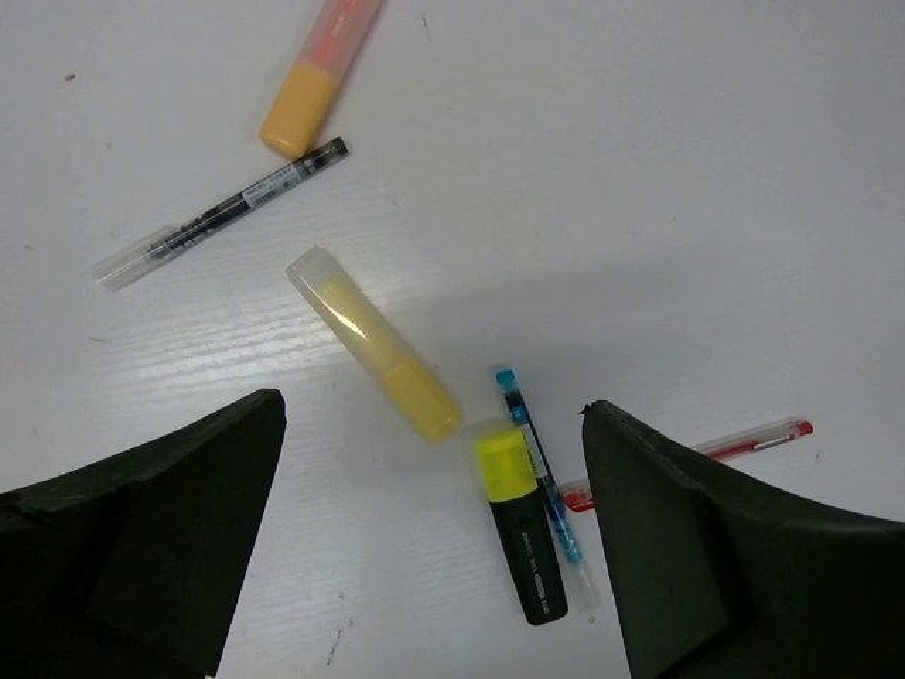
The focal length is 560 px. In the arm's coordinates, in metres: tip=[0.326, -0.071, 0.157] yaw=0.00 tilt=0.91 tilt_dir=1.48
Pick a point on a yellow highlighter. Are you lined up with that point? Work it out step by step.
Yellow highlighter: at (410, 382)
Where the gripper would land if it went straight down: (413, 382)
Error right in the picture ≈ -0.002 m
Error up in the picture ≈ 0.000 m
Picture right, in the arm's axes = (cos(yaw), sin(yaw)) = (cos(0.00), sin(0.00)) = (1.000, 0.000)
Picture up, in the arm's axes = (-sin(yaw), cos(yaw)) = (0.000, 1.000)
Move = error right × picture right + error up × picture up = -0.002 × (1.000, 0.000) + 0.000 × (0.000, 1.000) = (-0.002, 0.000) m
New position = tip + move = (0.326, -0.071) + (-0.002, 0.000) = (0.324, -0.071) m
Distance to move = √((-0.002)² + 0.000²) = 0.002 m
Lined up (within 0.02 m)? 0.002 < 0.02, so yes
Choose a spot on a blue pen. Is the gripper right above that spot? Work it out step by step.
Blue pen: at (519, 416)
Where the gripper would land if it went straight down: (413, 382)
Error right in the picture ≈ 0.056 m
Error up in the picture ≈ -0.018 m
Picture right, in the arm's axes = (cos(yaw), sin(yaw)) = (cos(0.00), sin(0.00)) = (1.000, 0.000)
Picture up, in the arm's axes = (-sin(yaw), cos(yaw)) = (0.000, 1.000)
Move = error right × picture right + error up × picture up = 0.056 × (1.000, 0.000) + (-0.018) × (0.000, 1.000) = (0.056, -0.018) m
New position = tip + move = (0.326, -0.071) + (0.056, -0.018) = (0.382, -0.089) m
Distance to move = √(0.056² + (-0.018)²) = 0.059 m
Lined up (within 0.02 m)? 0.059 ≥ 0.02, so no
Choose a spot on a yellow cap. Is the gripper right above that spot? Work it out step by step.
Yellow cap: at (504, 459)
Where the gripper would land if it went straight down: (413, 382)
Error right in the picture ≈ 0.046 m
Error up in the picture ≈ -0.039 m
Picture right, in the arm's axes = (cos(yaw), sin(yaw)) = (cos(0.00), sin(0.00)) = (1.000, 0.000)
Picture up, in the arm's axes = (-sin(yaw), cos(yaw)) = (0.000, 1.000)
Move = error right × picture right + error up × picture up = 0.046 × (1.000, 0.000) + (-0.039) × (0.000, 1.000) = (0.046, -0.039) m
New position = tip + move = (0.326, -0.071) + (0.046, -0.039) = (0.372, -0.110) m
Distance to move = √(0.046² + (-0.039)²) = 0.060 m
Lined up (within 0.02 m)? 0.060 ≥ 0.02, so no
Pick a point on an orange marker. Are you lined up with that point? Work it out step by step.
Orange marker: at (300, 109)
Where the gripper would land if it went straight down: (413, 382)
Error right in the picture ≈ -0.057 m
Error up in the picture ≈ 0.135 m
Picture right, in the arm's axes = (cos(yaw), sin(yaw)) = (cos(0.00), sin(0.00)) = (1.000, 0.000)
Picture up, in the arm's axes = (-sin(yaw), cos(yaw)) = (0.000, 1.000)
Move = error right × picture right + error up × picture up = -0.057 × (1.000, 0.000) + 0.135 × (0.000, 1.000) = (-0.057, 0.135) m
New position = tip + move = (0.326, -0.071) + (-0.057, 0.135) = (0.269, 0.064) m
Distance to move = √((-0.057)² + 0.135²) = 0.147 m
Lined up (within 0.02 m)? 0.147 ≥ 0.02, so no
